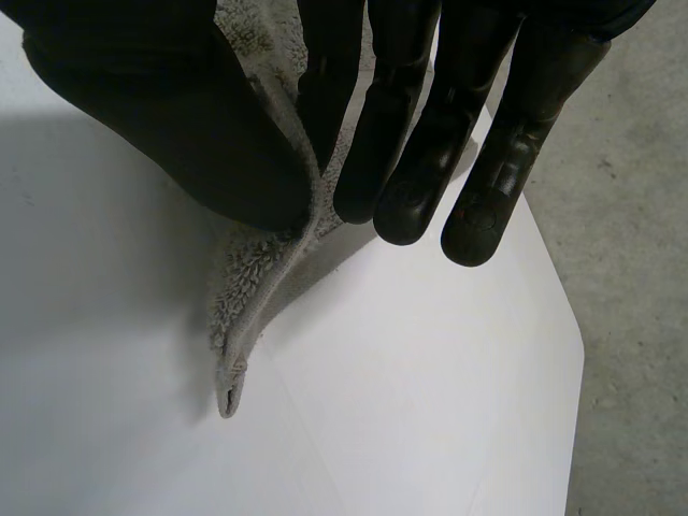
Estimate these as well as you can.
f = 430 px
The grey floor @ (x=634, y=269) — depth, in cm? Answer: Roughly 57.1 centimetres from the viewpoint.
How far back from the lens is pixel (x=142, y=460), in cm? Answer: Roughly 12.1 centimetres.
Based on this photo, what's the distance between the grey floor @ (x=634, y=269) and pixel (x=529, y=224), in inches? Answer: I get 6.1 inches.
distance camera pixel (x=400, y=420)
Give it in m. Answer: It's roughly 0.221 metres from the lens.
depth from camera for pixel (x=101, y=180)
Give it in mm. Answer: Somewhere near 137 millimetres.
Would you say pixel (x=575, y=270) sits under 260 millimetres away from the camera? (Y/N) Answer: N.
